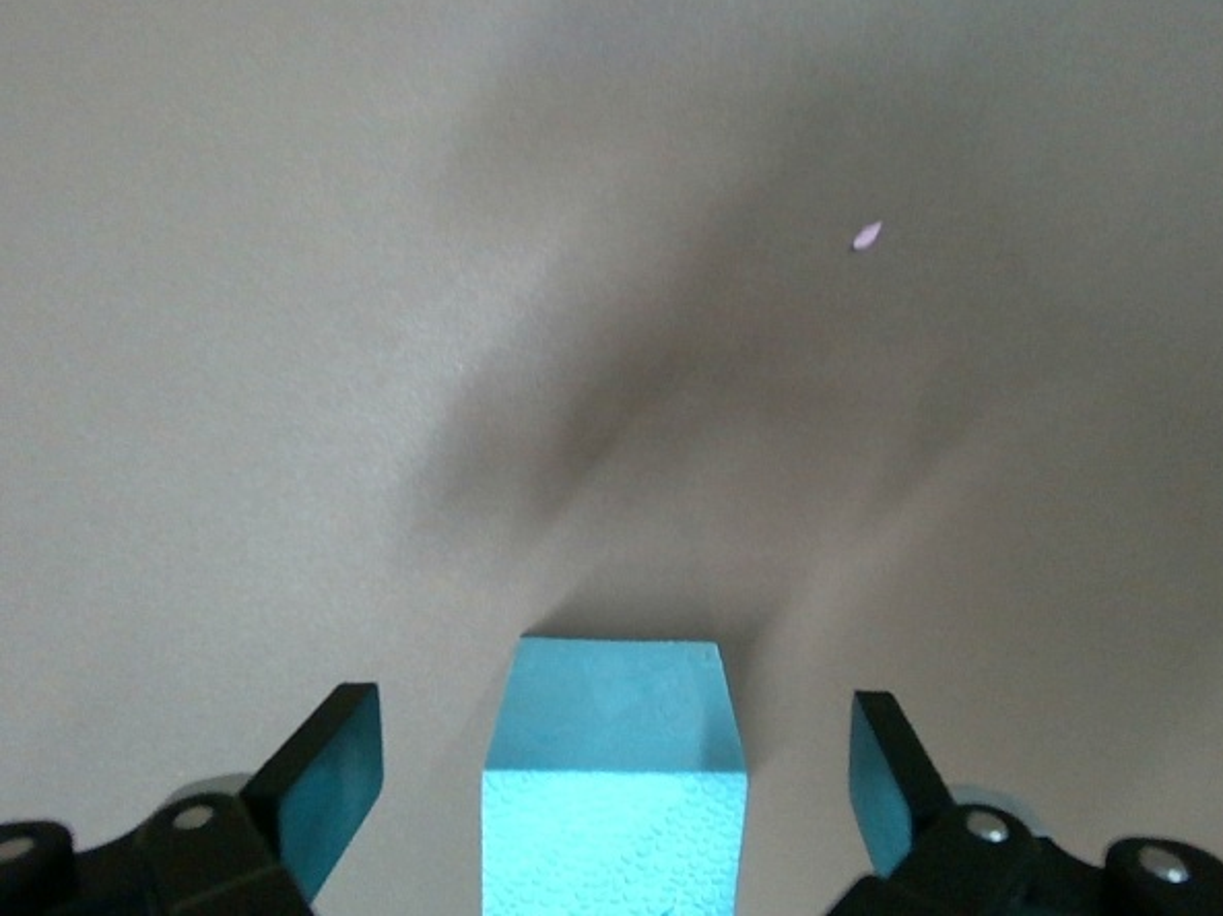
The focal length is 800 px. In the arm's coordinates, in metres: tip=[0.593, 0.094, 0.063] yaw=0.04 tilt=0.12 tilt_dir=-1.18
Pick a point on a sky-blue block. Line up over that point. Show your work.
Sky-blue block: at (615, 766)
Going straight down, the gripper lands at: (620, 593)
Gap right in the picture ≈ -0.001 m
Gap up in the picture ≈ -0.014 m
Picture right, in the arm's axes = (cos(yaw), sin(yaw)) = (cos(0.04), sin(0.04)) = (0.999, 0.040)
Picture up, in the arm's axes = (-sin(yaw), cos(yaw)) = (-0.040, 0.999)
Move = gap right × picture right + gap up × picture up = -0.001 × (0.999, 0.040) + (-0.014) × (-0.040, 0.999) = (0.000, -0.014) m
New position = tip + move = (0.593, 0.094) + (0.000, -0.014) = (0.593, 0.080) m
Length of the move = √(0.000² + (-0.014)²) = 0.014 m
Lined up before moving (within 0.02 m)? 0.014 < 0.02, so yes
